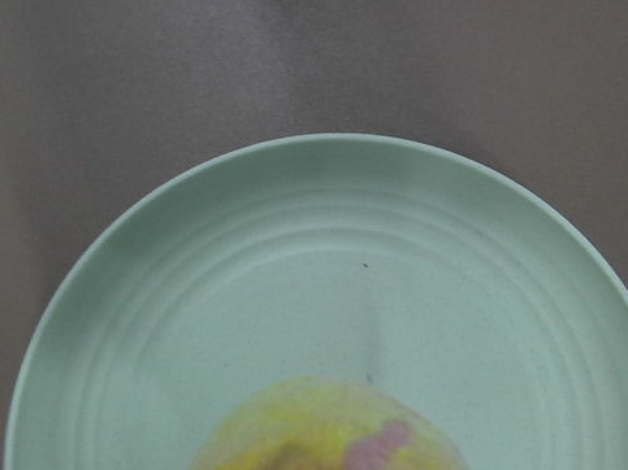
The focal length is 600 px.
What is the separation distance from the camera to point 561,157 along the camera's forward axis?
9.52 inches

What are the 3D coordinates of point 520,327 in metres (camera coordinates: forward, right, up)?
(0.226, 0.077, -0.035)

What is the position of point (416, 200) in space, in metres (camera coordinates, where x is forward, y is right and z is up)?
(0.227, 0.038, 0.013)

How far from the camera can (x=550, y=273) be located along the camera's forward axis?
220 millimetres

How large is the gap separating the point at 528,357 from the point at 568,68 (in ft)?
0.38

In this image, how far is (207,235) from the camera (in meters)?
0.23

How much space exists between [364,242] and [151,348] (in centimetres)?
9.1

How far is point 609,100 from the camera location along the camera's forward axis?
244mm

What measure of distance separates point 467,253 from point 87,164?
0.513 feet

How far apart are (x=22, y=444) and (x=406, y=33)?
214 millimetres

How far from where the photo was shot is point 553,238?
0.22m

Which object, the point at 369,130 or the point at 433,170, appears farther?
the point at 369,130

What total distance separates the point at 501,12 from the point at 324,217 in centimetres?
11.2

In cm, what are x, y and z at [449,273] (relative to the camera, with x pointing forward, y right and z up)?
(23.0, 5.1, -1.5)

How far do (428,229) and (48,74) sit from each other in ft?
0.56

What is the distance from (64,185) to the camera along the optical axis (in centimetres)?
24.4

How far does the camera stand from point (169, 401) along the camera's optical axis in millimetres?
226

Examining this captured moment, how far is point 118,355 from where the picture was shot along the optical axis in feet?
0.73

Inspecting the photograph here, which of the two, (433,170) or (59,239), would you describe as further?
(59,239)

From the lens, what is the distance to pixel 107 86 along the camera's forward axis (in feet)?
0.81

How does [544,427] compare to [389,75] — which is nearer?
[544,427]
